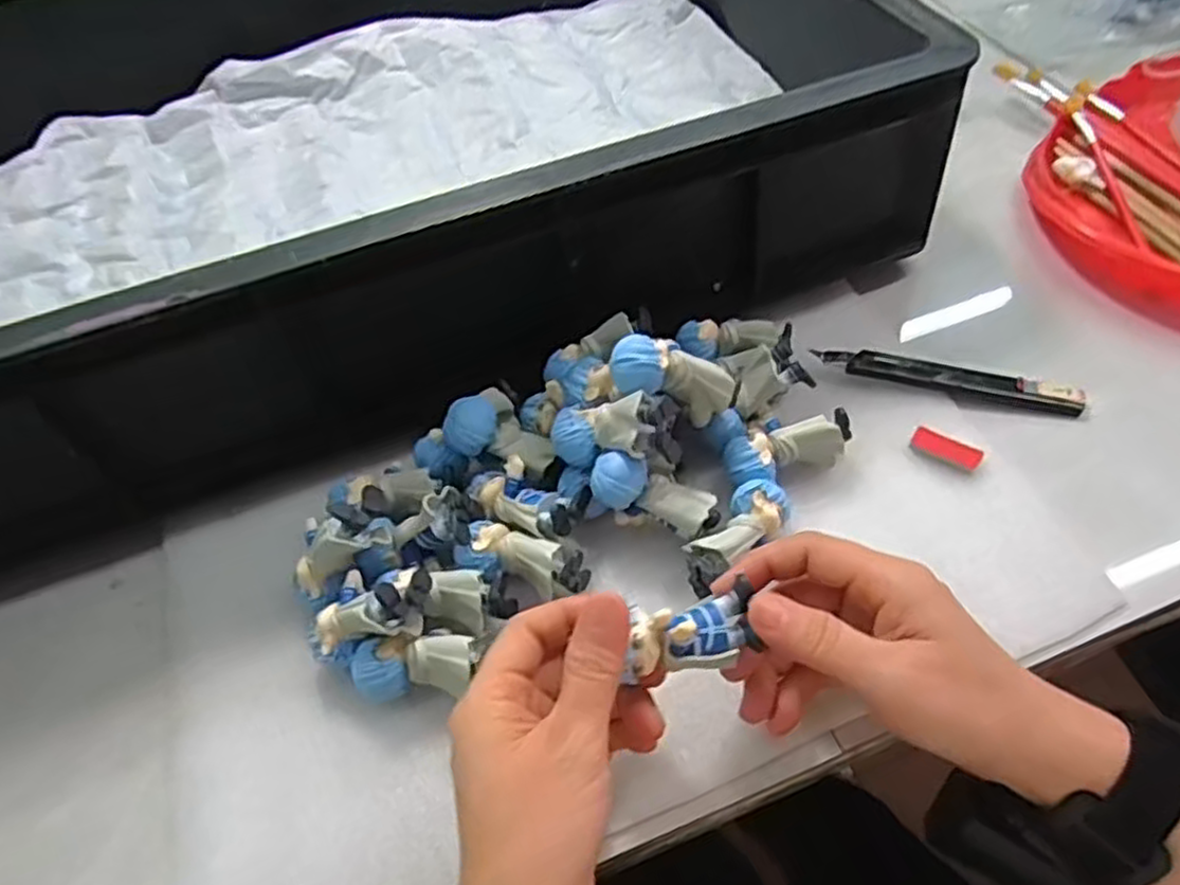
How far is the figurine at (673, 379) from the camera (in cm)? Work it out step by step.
Endpoints: (611, 352), (730, 404)
Physical span ≈ 6.0 cm
Apparent span = √((730 - 611)² + (404 - 352)²) = 130 px
Focal length ≈ 780 px
Distance = focal length × physical span / apparent span = 780 × 6.0 / 130 = 36.0 cm
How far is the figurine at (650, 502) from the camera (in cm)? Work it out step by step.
Endpoints: (590, 470), (710, 529)
Physical span ≈ 6.3 cm
Apparent span = √((710 - 590)² + (529 - 470)²) = 134 px
Distance = focal length × physical span / apparent span = 780 × 6.3 / 134 = 36.7 cm
